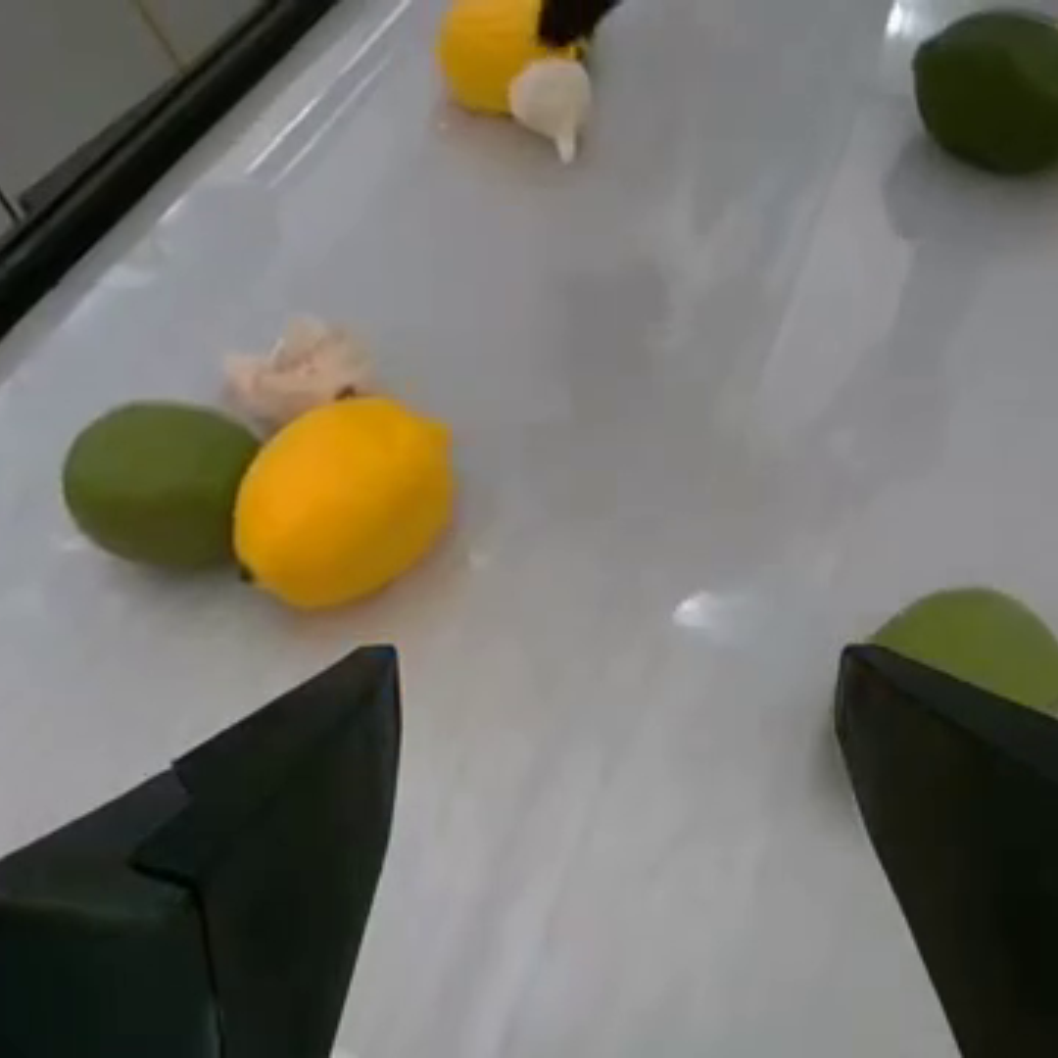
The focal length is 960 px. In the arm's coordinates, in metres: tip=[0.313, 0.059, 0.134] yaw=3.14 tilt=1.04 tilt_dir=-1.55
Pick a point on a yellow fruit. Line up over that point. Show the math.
Yellow fruit: pixel (342, 501)
Spot straight below the gripper: (607, 1006)
Offset right in the image ≈ -0.066 m
Offset up in the image ≈ 0.116 m
Image right, in the arm's axes = (cos(yaw), sin(yaw)) = (cos(3.14), sin(3.14)) = (-1.000, 0.002)
Image up, in the arm's axes = (-sin(yaw), cos(yaw)) = (-0.002, -1.000)
Move = offset right × image right + offset up × image up = -0.066 × (-1.000, 0.002) + 0.116 × (-0.002, -1.000) = (0.066, -0.116) m
Goal = tip + move = (0.313, 0.059) + (0.066, -0.116) = (0.379, -0.057) m
Length of the move = √(0.066² + (-0.116)²) = 0.133 m
Lined up before the move (within 0.02 m)? 0.133 ≥ 0.02, so no
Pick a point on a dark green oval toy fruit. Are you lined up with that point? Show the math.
Dark green oval toy fruit: pixel (1009, 83)
Spot straight below the gripper: (607, 1006)
Offset right in the image ≈ 0.165 m
Offset up in the image ≈ 0.299 m
Image right, in the arm's axes = (cos(yaw), sin(yaw)) = (cos(3.14), sin(3.14)) = (-1.000, 0.002)
Image up, in the arm's axes = (-sin(yaw), cos(yaw)) = (-0.002, -1.000)
Move = offset right × image right + offset up × image up = 0.165 × (-1.000, 0.002) + 0.299 × (-0.002, -1.000) = (-0.166, -0.299) m
Goal = tip + move = (0.313, 0.059) + (-0.166, -0.299) = (0.147, -0.240) m
Length of the move = √((-0.166)² + (-0.299)²) = 0.342 m
Lined up (within 0.02 m)? 0.342 ≥ 0.02, so no
